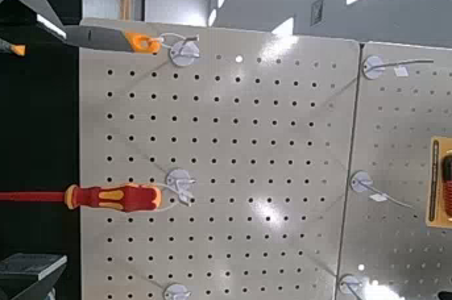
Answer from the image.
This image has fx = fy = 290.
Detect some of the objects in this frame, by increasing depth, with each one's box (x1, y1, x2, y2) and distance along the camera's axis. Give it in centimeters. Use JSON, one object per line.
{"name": "orange handled saw", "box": [65, 25, 162, 54], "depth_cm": 28.8}
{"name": "metal pegboard hook", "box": [154, 33, 200, 67], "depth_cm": 38.4}
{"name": "metal pegboard hook", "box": [166, 168, 196, 207], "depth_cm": 40.2}
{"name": "metal pegboard hook", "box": [362, 55, 435, 80], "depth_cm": 42.5}
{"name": "metal pegboard hook", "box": [349, 171, 412, 208], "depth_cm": 44.6}

